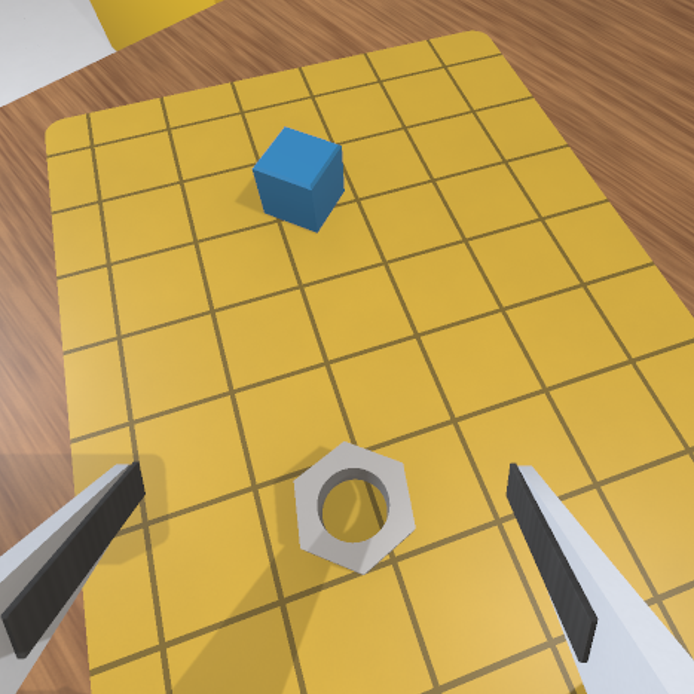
**The gripper should point straight at the block seen at (x=300, y=179). How far must it move in each in-plane direction (cm)? Use a full sentence.**
To center the block seen at (x=300, y=179) on the tool axis, the gripper moves 2.1 centimetres left and 6.4 centimetres up.

**In the left-right direction, how far is point (x=226, y=599) from the fingers (cm)? Use a full sentence.**
To be in line with point (x=226, y=599), the fingertips should slide 4.0 centimetres left.

**What distance is point (x=60, y=88) from the robot's fingertips (cm)? Tell me briefly.**
Distance from the fingertips to point (x=60, y=88): 31.0 centimetres.

**In this image, is the nut seen at (x=342, y=471) less than 8.8 centimetres from the tips of the fingers?**
Yes.

**Quick check: fingertips to the block seen at (x=300, y=179), along the approach axis, how far (cm)? Use a full sentence.**
The forward offset of the block seen at (x=300, y=179) from the gripper's fingertips along the tool axis is 13.5 centimetres.

